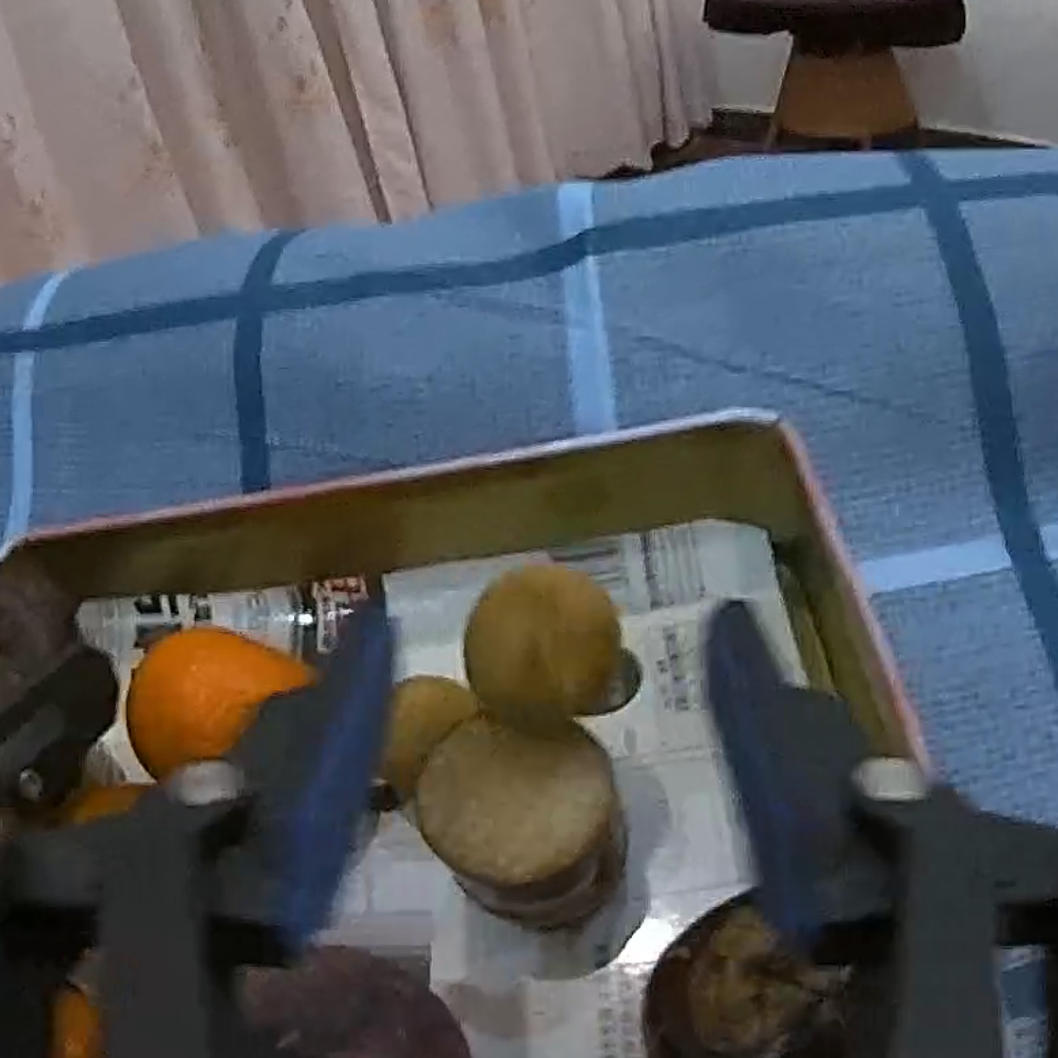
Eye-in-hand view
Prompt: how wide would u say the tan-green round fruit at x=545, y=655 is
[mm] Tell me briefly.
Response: Maybe 23 mm.

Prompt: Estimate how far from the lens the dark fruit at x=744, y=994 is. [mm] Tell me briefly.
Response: Maybe 93 mm.

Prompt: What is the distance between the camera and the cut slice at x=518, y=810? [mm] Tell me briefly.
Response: I'd estimate 124 mm.

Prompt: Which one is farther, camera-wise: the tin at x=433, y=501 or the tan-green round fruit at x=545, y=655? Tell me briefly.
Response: I'd go with the tin.

